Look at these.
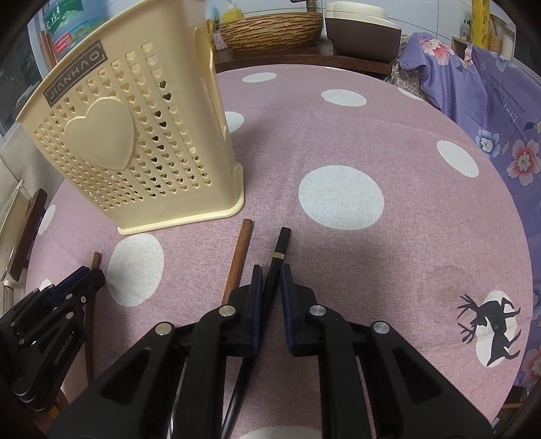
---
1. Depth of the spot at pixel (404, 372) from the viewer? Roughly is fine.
~4 centimetres
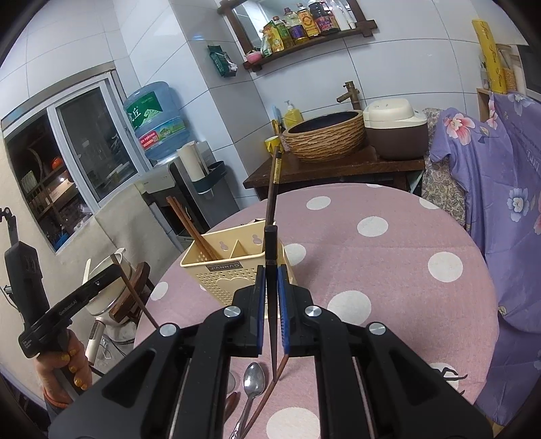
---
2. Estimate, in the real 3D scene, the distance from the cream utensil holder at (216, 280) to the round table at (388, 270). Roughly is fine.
~28 centimetres
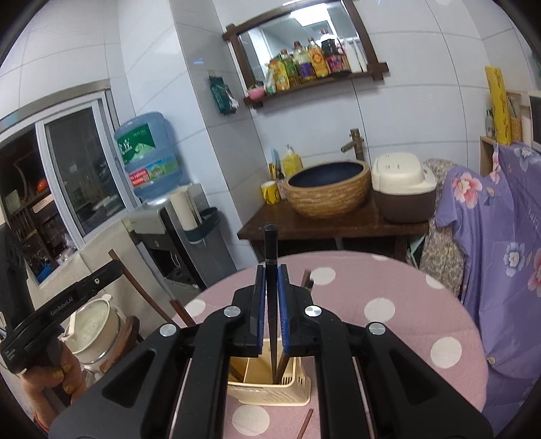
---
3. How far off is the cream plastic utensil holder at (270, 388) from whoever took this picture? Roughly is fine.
~18 centimetres
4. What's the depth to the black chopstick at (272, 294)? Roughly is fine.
~12 centimetres
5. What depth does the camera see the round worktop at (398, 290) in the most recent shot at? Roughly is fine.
~39 centimetres
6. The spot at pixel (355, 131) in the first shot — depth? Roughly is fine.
~21 centimetres
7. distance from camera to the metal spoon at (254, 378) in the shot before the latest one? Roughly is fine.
~23 centimetres
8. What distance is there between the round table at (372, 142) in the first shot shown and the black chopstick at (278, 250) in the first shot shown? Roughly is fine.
~16 centimetres
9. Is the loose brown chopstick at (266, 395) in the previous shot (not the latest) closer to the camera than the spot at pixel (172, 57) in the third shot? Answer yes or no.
Yes
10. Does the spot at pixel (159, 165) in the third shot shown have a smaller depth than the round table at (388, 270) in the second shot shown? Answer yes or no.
No
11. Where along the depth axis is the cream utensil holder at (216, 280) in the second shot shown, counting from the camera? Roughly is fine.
~28 centimetres
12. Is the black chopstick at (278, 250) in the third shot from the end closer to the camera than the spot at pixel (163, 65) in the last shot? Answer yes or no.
Yes
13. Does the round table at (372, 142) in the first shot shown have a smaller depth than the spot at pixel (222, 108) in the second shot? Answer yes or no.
Yes
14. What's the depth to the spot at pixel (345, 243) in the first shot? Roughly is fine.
~14 centimetres
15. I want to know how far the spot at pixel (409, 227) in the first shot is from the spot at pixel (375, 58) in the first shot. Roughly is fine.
~58 centimetres
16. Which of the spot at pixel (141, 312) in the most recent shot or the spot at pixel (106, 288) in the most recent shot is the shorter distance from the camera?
The spot at pixel (106, 288) in the most recent shot
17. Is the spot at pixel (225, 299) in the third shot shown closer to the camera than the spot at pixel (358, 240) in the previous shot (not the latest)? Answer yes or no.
No
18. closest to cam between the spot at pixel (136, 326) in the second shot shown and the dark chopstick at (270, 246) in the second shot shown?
The dark chopstick at (270, 246) in the second shot shown
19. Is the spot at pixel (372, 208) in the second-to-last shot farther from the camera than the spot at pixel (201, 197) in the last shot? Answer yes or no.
No
